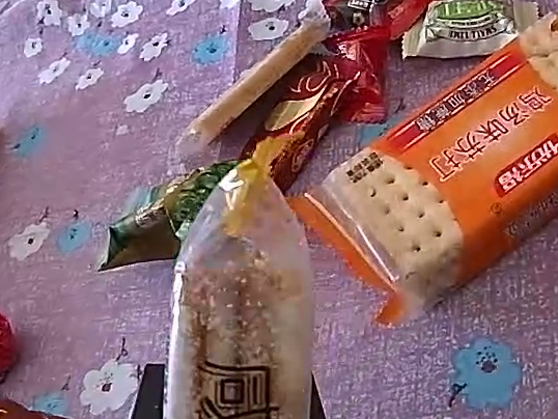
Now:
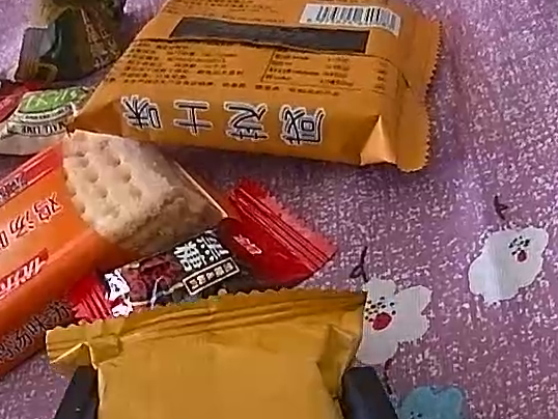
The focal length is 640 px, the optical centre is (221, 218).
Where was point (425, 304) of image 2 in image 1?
out of view
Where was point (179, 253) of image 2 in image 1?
out of view
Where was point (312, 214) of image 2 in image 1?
out of view
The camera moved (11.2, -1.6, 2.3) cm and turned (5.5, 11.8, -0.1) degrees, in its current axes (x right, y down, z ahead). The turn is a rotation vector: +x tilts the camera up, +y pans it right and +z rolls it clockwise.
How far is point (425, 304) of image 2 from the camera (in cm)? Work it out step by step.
In image 1: out of view, so can't triangulate
Depth by eye ≈ 14.1 cm
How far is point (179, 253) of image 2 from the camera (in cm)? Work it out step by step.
In image 1: out of view, so can't triangulate
Depth by eye ≈ 15.8 cm
